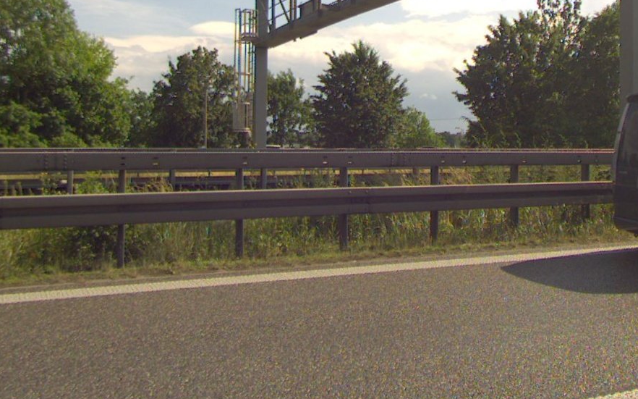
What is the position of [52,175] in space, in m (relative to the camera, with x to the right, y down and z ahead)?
(-3.60, -0.32, 9.84)

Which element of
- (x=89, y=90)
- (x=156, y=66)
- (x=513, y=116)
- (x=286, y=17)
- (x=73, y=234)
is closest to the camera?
(x=73, y=234)

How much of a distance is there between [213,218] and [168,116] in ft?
124

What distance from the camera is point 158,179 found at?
8.55 meters

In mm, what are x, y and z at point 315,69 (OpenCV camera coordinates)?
(-263, -8045, 45509)

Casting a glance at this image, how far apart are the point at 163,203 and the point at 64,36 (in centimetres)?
2951

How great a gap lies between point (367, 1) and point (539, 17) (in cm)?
2363

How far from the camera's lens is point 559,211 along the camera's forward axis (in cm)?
1041

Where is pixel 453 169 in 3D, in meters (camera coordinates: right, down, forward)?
(2.13, -0.45, 11.20)

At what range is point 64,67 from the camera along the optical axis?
107 ft

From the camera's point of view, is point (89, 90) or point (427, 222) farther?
point (89, 90)

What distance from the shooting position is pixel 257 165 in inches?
352

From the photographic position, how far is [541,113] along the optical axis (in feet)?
131

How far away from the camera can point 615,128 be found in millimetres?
7974

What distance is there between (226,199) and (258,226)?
4.75 feet

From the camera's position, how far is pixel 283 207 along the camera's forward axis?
8.17 metres

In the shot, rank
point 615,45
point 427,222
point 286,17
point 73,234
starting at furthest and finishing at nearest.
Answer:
point 286,17 → point 615,45 → point 427,222 → point 73,234

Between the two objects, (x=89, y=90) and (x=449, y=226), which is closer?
(x=449, y=226)

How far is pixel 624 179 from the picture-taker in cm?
784

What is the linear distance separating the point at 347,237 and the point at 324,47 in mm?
37997

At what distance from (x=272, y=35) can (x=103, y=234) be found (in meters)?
21.4

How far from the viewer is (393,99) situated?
150 feet

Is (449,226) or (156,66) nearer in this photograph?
(449,226)
